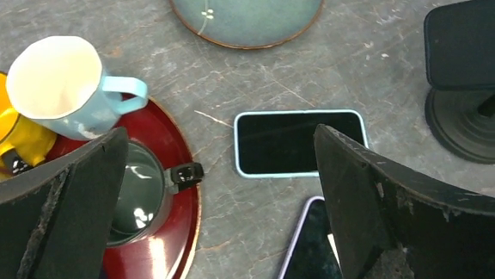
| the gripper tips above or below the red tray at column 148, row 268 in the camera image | Above |
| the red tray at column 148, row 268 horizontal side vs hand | Left |
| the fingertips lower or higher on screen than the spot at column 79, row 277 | Higher |
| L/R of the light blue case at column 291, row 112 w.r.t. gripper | Right |
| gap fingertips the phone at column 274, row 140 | 24.4 centimeters |
